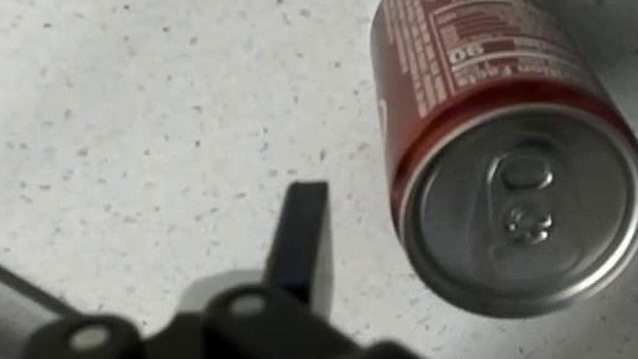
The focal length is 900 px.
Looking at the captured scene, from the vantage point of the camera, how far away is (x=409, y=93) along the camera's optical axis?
0.666 feet

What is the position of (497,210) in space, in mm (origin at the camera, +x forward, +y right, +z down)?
(188, 38, 6)

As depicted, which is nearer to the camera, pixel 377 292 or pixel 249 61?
pixel 249 61

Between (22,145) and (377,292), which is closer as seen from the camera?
(22,145)

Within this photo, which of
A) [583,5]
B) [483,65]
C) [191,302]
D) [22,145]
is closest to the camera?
[483,65]

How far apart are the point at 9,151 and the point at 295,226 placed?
0.185 metres

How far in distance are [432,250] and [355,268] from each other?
13.1 centimetres

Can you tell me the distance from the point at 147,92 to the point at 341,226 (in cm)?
8.0

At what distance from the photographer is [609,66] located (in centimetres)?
28.0

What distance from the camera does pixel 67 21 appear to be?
10.79 inches

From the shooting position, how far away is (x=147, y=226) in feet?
1.027

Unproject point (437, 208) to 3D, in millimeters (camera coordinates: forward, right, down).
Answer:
(188, 25, 6)

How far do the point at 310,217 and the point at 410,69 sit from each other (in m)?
0.078

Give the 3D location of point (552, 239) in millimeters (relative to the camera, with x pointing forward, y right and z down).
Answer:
(190, 50, 13)

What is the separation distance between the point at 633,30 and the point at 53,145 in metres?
0.189

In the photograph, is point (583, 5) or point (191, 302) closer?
point (583, 5)

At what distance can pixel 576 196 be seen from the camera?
18.6cm

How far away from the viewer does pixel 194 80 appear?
0.932 feet

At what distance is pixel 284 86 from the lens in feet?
0.935

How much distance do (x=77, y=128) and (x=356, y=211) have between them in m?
0.095

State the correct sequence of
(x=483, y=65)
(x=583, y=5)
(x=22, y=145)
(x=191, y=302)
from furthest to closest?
(x=191, y=302), (x=22, y=145), (x=583, y=5), (x=483, y=65)

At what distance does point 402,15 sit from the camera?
0.239 metres

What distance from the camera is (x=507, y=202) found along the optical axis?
187mm
